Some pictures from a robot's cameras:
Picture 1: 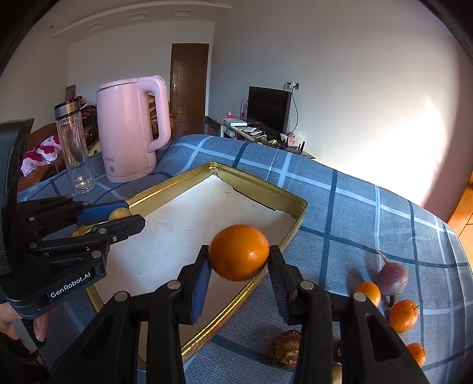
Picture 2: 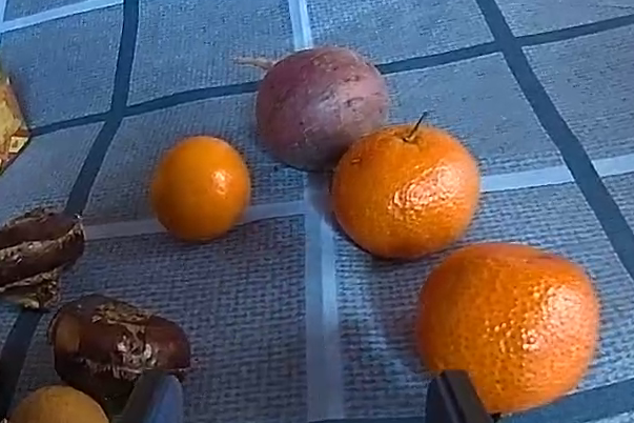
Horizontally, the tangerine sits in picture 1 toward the right.
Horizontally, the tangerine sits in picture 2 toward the left.
